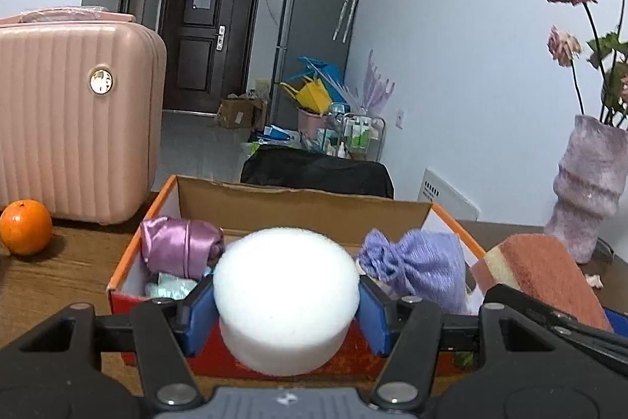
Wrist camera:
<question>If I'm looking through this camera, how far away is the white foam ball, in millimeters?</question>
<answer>124 millimeters</answer>
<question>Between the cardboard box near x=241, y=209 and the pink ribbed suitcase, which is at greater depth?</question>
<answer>the cardboard box</answer>
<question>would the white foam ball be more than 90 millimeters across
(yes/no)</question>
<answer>no</answer>
